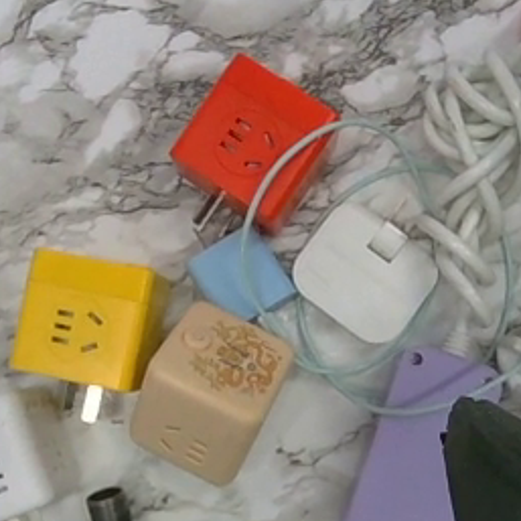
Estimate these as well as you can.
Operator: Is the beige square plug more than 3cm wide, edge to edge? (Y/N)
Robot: Y
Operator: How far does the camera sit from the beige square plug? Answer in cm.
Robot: 35.2cm
